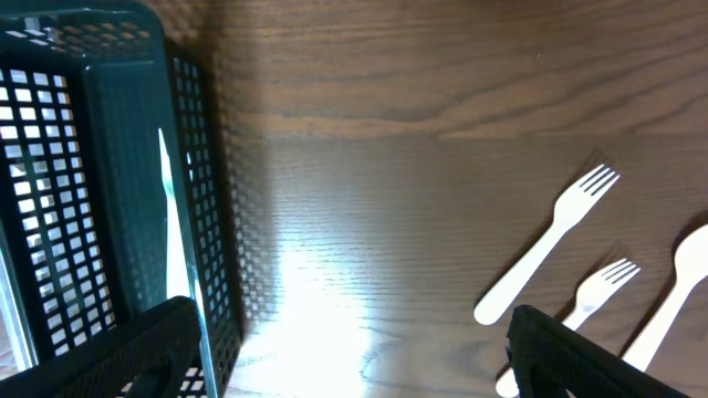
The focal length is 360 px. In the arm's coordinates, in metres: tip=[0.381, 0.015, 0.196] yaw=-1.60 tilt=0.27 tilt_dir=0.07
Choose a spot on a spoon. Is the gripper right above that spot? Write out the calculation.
Spoon: pixel (691, 252)
Going straight down, the gripper lands at: (359, 198)
Offset right in the image: about 0.271 m
Offset up in the image: about -0.040 m
Image right, in the arm's axes = (cos(yaw), sin(yaw)) = (cos(-1.60), sin(-1.60)) = (-0.029, -1.000)
Image up, in the arm's axes = (-sin(yaw), cos(yaw)) = (1.000, -0.029)
Move = offset right * image right + offset up * image up = 0.271 * (-0.029, -1.000) + (-0.040) * (1.000, -0.029) = (-0.048, -0.270) m
Target = tip + move = (0.381, 0.015) + (-0.048, -0.270) = (0.333, -0.255) m
Distance to move = sqrt((-0.048)^2 + (-0.270)^2) = 0.274 m
Lined up (within 0.02 m)? 0.274 >= 0.02, so no
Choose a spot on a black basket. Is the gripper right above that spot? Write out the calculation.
Black basket: pixel (108, 187)
Going straight down, the gripper lands at: (359, 198)
Offset right in the image: about -0.212 m
Offset up in the image: about 0.008 m
Image right, in the arm's axes = (cos(yaw), sin(yaw)) = (cos(-1.60), sin(-1.60)) = (-0.029, -1.000)
Image up, in the arm's axes = (-sin(yaw), cos(yaw)) = (1.000, -0.029)
Move = offset right * image right + offset up * image up = -0.212 * (-0.029, -1.000) + 0.008 * (1.000, -0.029) = (0.014, 0.212) m
Target = tip + move = (0.381, 0.015) + (0.014, 0.212) = (0.395, 0.227) m
Distance to move = sqrt(0.014^2 + 0.212^2) = 0.212 m
Lined up (within 0.02 m)? 0.212 >= 0.02, so no
